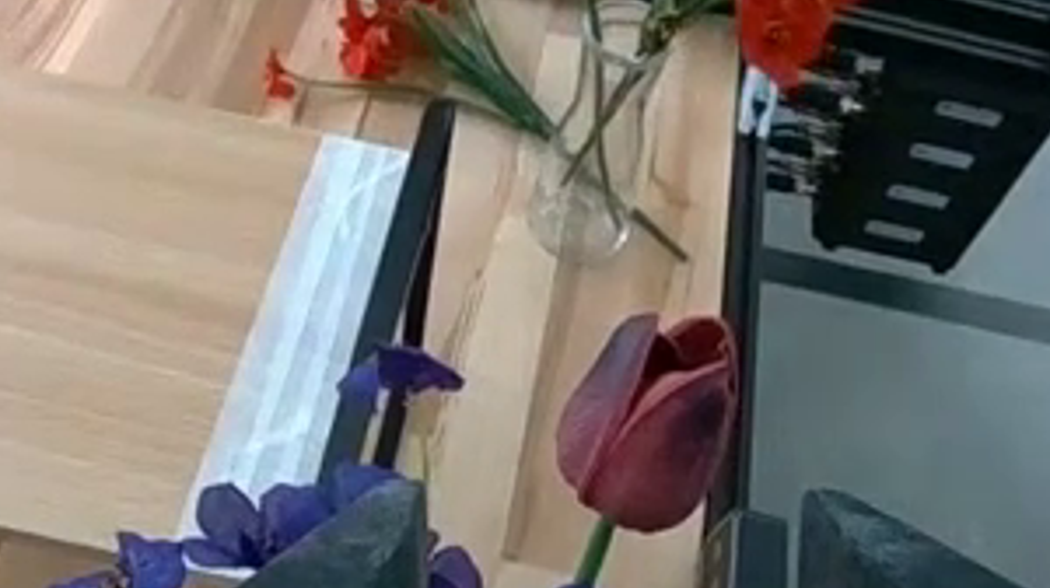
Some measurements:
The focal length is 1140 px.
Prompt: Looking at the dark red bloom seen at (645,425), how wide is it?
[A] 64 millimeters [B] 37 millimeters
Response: [B]

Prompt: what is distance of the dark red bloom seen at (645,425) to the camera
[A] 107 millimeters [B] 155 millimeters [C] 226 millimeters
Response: [C]

